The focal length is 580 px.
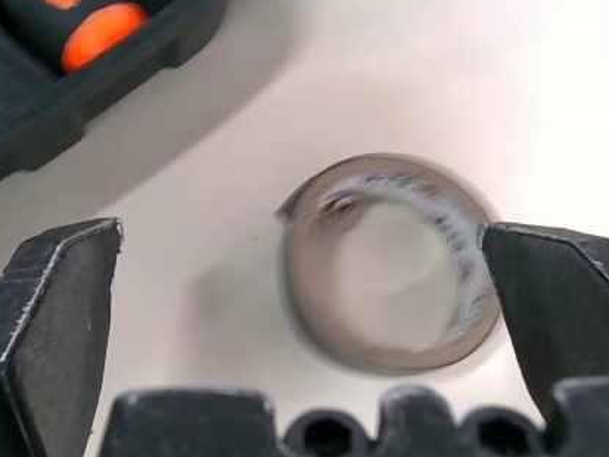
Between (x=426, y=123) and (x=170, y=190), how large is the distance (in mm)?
69

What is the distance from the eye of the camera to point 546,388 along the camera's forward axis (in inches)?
3.53

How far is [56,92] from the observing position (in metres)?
0.118

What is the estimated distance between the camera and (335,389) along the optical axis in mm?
129

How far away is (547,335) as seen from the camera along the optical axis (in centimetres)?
8.7

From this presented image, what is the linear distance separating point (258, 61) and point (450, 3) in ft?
0.197

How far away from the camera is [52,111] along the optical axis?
0.384 feet

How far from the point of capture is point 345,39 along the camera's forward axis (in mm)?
159

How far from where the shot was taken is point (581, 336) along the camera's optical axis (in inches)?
3.10

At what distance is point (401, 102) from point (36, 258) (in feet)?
0.359

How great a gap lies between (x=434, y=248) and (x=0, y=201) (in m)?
0.103

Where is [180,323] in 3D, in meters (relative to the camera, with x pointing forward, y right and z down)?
(0.129, -0.028, 0.021)

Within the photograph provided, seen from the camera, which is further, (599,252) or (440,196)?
(440,196)

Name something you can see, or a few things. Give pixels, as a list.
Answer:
- ring (387,260)

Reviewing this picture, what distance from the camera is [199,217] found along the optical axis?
137 mm

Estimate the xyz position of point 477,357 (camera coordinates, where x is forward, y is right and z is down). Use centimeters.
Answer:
(13.4, 3.9, 2.9)

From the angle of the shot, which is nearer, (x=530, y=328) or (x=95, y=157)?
(x=530, y=328)

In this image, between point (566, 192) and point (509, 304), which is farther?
point (566, 192)
